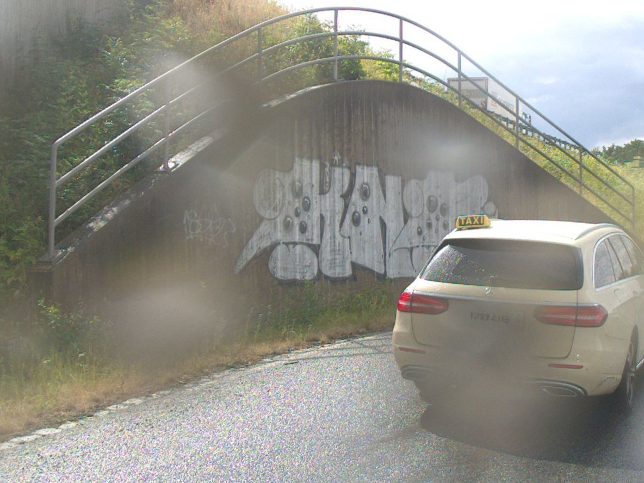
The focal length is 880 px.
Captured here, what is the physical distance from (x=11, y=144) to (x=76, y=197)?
80.0 inches

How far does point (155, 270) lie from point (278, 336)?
183 centimetres

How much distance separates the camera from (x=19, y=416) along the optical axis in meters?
6.88

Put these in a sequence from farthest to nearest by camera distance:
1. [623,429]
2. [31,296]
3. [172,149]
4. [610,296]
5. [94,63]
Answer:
[94,63], [172,149], [31,296], [610,296], [623,429]

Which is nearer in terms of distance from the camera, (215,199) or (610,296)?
(610,296)

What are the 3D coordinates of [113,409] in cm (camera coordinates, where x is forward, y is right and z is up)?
(707, -162, -125)

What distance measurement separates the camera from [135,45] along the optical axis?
52.7 ft

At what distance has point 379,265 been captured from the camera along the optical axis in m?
15.1

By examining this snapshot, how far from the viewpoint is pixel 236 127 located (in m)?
12.8

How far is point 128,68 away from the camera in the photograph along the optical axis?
46.6ft

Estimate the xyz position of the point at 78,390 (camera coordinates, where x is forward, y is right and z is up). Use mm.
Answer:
(7699, -2059, -1203)

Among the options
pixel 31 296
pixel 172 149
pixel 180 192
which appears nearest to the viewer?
pixel 31 296

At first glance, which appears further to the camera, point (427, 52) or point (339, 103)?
point (427, 52)

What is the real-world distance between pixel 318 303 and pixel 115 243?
3.56 metres

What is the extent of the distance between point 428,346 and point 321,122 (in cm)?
803

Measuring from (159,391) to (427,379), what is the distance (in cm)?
253

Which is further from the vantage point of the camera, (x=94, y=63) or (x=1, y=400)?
(x=94, y=63)

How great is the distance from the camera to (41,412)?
22.7ft

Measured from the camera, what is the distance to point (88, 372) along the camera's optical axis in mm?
8156

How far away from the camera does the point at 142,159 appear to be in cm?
1131

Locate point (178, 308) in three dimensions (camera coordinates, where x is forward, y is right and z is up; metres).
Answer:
(10.47, -1.67, -0.74)

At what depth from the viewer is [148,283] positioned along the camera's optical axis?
11024mm

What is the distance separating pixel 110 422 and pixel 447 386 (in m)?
2.58
